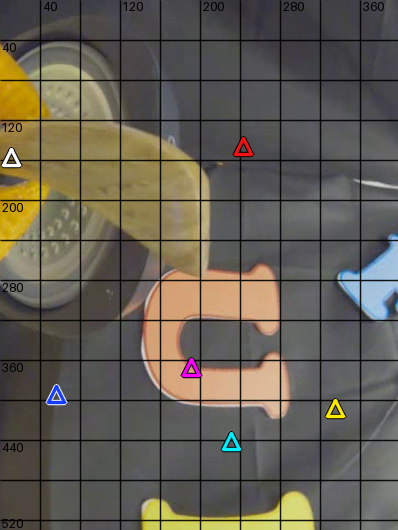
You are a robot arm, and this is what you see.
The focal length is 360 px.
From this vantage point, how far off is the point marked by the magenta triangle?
684 mm

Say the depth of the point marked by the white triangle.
86 mm

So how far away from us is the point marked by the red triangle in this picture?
974 mm

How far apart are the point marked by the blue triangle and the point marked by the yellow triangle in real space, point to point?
609 mm

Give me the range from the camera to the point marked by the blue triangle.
602 mm

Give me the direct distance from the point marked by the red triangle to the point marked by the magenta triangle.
628 mm

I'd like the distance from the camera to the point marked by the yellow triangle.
666 mm

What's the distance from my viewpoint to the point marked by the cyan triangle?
612 mm

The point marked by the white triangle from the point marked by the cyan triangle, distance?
652 mm

